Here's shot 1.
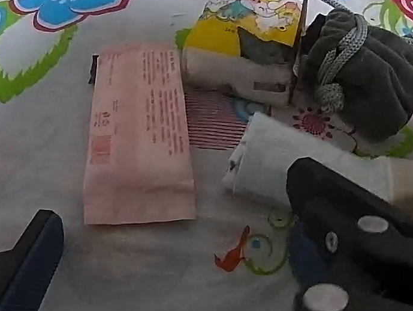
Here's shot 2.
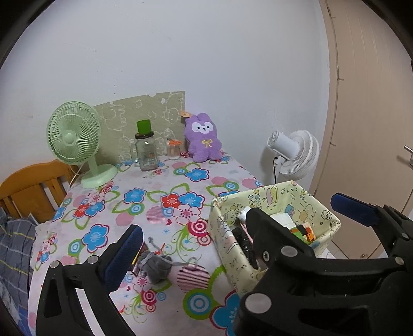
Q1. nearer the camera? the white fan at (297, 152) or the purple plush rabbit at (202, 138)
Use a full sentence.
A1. In this photo, of the white fan at (297, 152) and the purple plush rabbit at (202, 138), the one closer to the camera is the purple plush rabbit.

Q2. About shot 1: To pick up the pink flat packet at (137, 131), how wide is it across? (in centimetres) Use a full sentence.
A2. In reality, the pink flat packet at (137, 131) is 3.8 cm wide.

